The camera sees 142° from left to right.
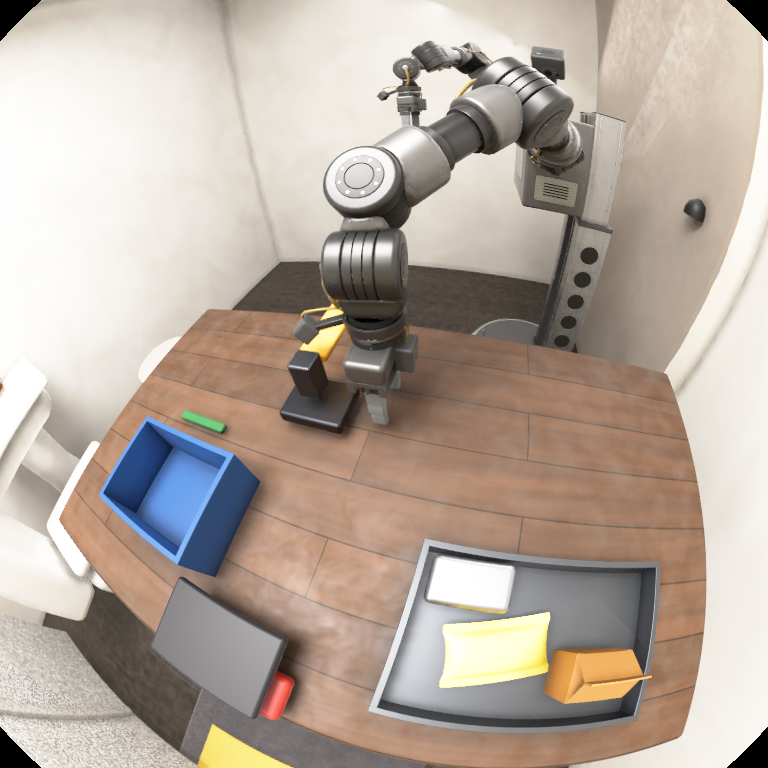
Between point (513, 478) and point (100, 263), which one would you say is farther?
point (100, 263)

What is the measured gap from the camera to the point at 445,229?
2.041 meters

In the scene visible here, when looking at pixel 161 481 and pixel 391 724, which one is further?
pixel 161 481

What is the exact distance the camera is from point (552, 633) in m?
0.225

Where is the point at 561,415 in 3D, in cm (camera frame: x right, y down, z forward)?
(26.8, 4.8, 41.4)

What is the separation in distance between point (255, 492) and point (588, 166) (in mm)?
992

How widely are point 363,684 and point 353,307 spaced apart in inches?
15.98

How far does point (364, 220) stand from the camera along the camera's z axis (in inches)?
9.88

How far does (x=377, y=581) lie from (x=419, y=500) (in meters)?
0.111

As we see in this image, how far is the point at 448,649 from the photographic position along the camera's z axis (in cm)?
22.4

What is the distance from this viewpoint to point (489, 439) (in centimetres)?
40.4

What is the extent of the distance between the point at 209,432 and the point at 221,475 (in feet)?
0.574

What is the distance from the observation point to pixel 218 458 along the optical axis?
1.147 feet

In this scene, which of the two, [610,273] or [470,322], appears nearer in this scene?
[610,273]

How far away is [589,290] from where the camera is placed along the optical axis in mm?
849

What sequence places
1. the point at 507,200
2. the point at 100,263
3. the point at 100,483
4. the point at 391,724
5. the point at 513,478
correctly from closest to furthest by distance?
the point at 391,724 → the point at 513,478 → the point at 100,483 → the point at 100,263 → the point at 507,200

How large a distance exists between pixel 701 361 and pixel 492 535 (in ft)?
3.109

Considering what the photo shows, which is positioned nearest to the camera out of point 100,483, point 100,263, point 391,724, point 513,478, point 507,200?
point 391,724

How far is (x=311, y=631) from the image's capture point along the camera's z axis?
259mm

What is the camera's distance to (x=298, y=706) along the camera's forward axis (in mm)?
195

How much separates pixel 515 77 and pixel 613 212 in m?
1.384

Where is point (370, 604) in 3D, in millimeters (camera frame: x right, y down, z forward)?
(-15, 241, 279)

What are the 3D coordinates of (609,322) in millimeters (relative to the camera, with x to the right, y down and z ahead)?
(1044, -285, 1154)
